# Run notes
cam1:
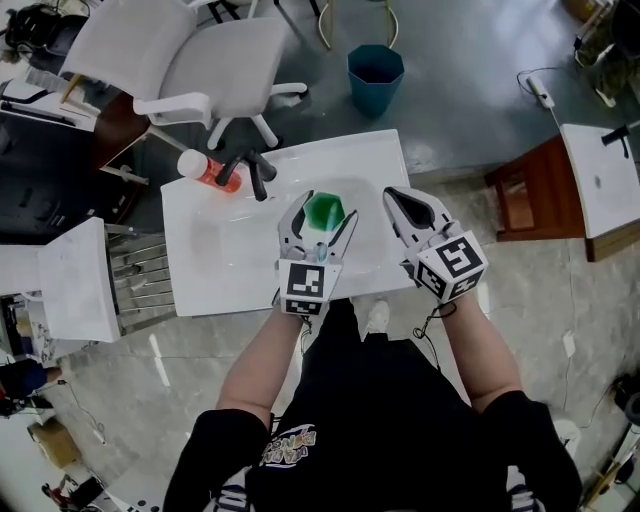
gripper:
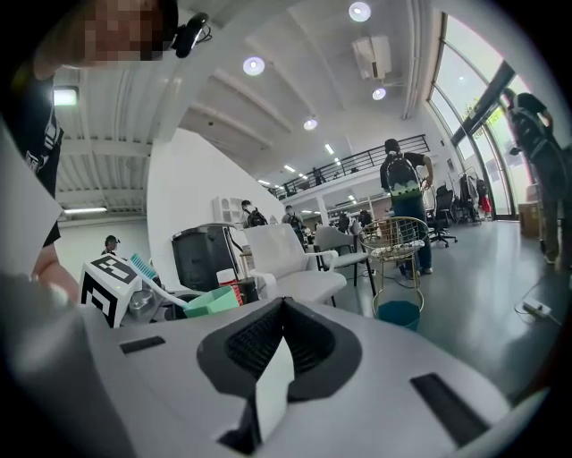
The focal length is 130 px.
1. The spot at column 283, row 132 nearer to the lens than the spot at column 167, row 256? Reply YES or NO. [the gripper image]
NO.
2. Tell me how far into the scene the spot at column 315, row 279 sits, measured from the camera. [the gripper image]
Seen from the camera, the spot at column 315, row 279 lies at a depth of 2.8 ft.
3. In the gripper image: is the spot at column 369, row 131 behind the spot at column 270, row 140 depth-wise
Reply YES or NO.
NO.
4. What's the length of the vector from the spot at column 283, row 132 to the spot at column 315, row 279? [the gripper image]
Straight-line distance, the spot at column 283, row 132 to the spot at column 315, row 279: 21.8 ft.
